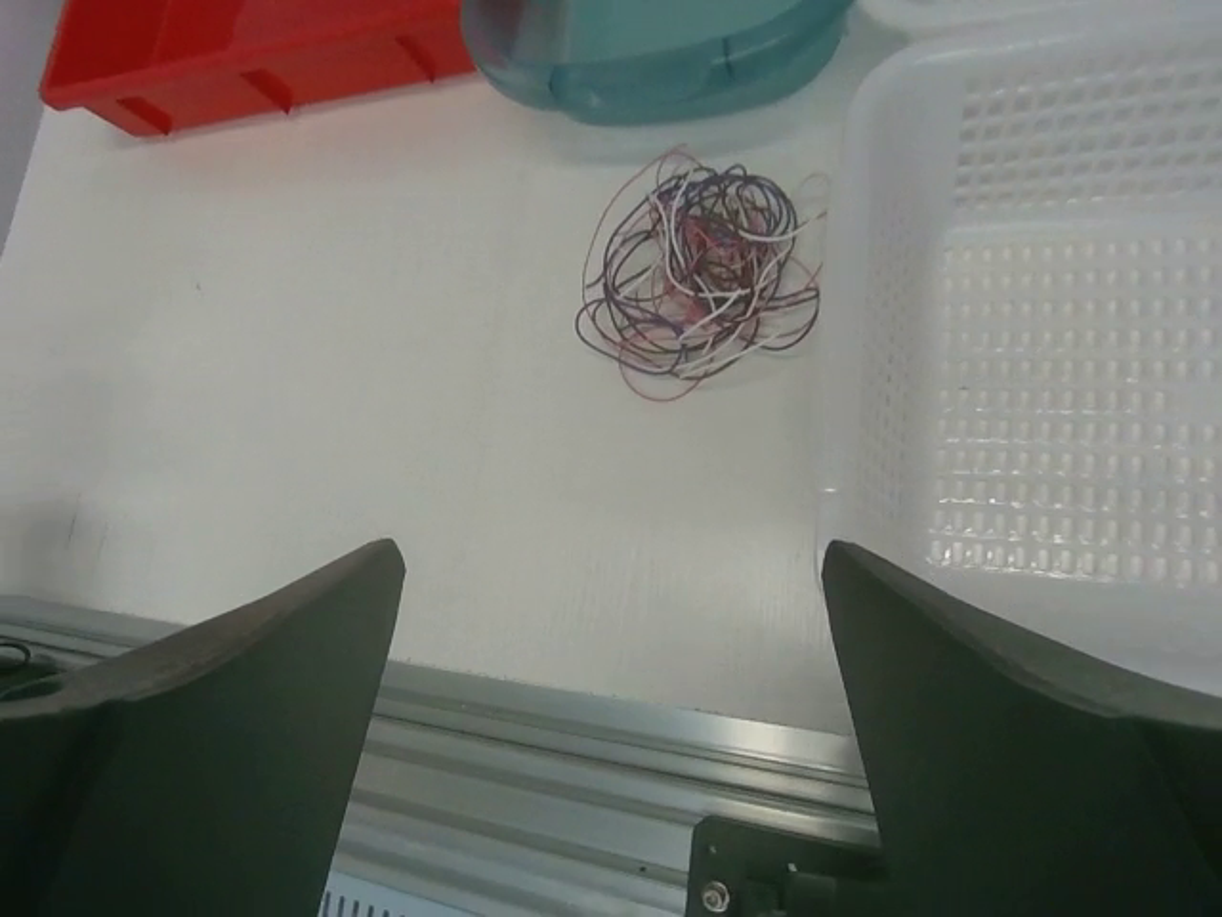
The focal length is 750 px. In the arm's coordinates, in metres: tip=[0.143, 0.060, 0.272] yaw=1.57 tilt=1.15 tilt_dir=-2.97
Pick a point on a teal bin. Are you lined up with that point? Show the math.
Teal bin: at (608, 62)
Spot straight below the gripper: (789, 610)
Gap right in the picture ≈ -0.070 m
Gap up in the picture ≈ 0.297 m
Picture right, in the arm's axes = (cos(yaw), sin(yaw)) = (cos(1.57), sin(1.57)) = (0.001, 1.000)
Picture up, in the arm's axes = (-sin(yaw), cos(yaw)) = (-1.000, 0.001)
Move = gap right · picture right + gap up · picture up = -0.070 · (0.001, 1.000) + 0.297 · (-1.000, 0.001) = (-0.297, -0.070) m
Target = tip + move = (0.143, 0.060) + (-0.297, -0.070) = (-0.154, -0.010) m
Length of the move = √((-0.297)² + (-0.070)²) = 0.305 m
Lined up (within 0.02 m)? 0.305 ≥ 0.02, so no
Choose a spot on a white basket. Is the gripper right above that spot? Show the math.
White basket: at (1020, 325)
Spot straight below the gripper: (789, 610)
Gap right in the picture ≈ 0.127 m
Gap up in the picture ≈ 0.142 m
Picture right, in the arm's axes = (cos(yaw), sin(yaw)) = (cos(1.57), sin(1.57)) = (0.001, 1.000)
Picture up, in the arm's axes = (-sin(yaw), cos(yaw)) = (-1.000, 0.001)
Move = gap right · picture right + gap up · picture up = 0.127 · (0.001, 1.000) + 0.142 · (-1.000, 0.001) = (-0.142, 0.127) m
Target = tip + move = (0.143, 0.060) + (-0.142, 0.127) = (0.001, 0.187) m
Length of the move = √((-0.142)² + 0.127²) = 0.191 m
Lined up (within 0.02 m)? 0.191 ≥ 0.02, so no
